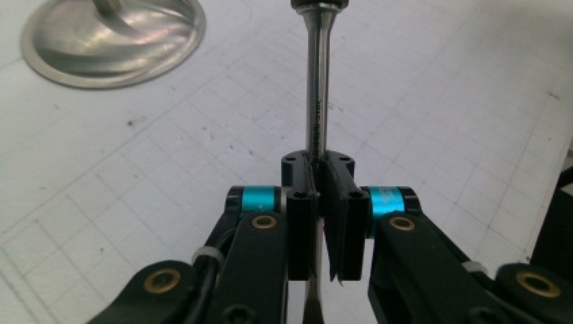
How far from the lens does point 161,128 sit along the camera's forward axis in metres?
0.206

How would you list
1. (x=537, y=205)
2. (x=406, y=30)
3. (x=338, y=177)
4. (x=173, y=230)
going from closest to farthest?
(x=338, y=177)
(x=173, y=230)
(x=537, y=205)
(x=406, y=30)

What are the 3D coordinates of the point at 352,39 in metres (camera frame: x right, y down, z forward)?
(0.061, -0.111, 0.268)

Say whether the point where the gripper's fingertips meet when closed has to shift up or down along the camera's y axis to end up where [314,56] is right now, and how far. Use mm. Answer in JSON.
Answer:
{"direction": "up", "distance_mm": 40}

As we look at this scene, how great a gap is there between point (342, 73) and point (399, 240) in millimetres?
204

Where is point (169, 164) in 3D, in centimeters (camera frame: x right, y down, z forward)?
(-7.6, 0.2, 19.3)

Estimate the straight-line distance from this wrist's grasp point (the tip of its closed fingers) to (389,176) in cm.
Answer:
10.6

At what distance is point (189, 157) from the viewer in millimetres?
197

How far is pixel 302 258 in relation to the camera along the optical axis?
0.077m

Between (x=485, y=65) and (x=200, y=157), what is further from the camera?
(x=485, y=65)

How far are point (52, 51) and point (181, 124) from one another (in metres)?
0.127

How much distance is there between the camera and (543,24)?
301mm

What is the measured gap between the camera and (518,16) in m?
0.305

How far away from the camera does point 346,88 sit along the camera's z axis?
238mm

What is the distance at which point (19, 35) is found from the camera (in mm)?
243

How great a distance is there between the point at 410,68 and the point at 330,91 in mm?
80

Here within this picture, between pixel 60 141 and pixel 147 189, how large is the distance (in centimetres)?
7.5

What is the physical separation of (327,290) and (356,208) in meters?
0.110

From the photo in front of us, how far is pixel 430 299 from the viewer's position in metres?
0.047

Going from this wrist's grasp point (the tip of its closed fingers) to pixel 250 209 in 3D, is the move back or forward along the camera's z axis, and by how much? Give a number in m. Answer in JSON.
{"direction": "back", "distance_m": 0.045}

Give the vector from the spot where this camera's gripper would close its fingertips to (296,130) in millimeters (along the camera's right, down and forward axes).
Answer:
(-3, -29, 101)

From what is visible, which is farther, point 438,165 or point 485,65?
point 485,65

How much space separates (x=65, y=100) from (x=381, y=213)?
239 mm

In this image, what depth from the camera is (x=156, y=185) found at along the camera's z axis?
0.607 ft

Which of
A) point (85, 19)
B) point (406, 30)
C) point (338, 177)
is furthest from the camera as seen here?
point (406, 30)

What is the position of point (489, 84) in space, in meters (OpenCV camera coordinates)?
(0.177, -0.066, 0.252)

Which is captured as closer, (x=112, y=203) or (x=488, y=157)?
(x=112, y=203)
